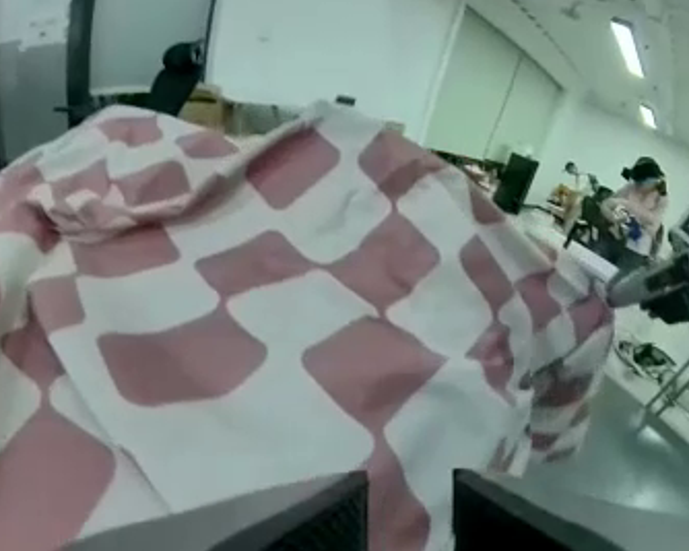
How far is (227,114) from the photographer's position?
210.3cm

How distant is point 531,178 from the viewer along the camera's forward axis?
456.5 centimetres

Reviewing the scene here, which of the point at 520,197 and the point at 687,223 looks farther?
the point at 520,197

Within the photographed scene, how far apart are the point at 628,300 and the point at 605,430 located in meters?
1.317

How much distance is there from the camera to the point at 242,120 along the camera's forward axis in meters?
2.087

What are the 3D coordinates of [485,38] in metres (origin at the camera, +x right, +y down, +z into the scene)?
(1.629, -3.143, 3.305)

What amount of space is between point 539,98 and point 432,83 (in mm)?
2853

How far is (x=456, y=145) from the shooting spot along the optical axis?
414.7cm

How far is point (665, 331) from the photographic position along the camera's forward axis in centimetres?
250.0

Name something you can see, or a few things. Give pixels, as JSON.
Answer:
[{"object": "fabric", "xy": [230, 294]}]

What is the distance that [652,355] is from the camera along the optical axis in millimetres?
1820

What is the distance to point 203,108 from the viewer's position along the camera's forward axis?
6.575ft

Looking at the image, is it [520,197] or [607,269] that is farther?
[520,197]

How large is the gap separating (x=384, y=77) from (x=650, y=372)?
3.712m

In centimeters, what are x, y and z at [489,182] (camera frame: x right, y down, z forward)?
(223.8, -154.3, 453.9)

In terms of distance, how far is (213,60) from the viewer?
83.47 inches

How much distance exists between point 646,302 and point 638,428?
5.008 ft
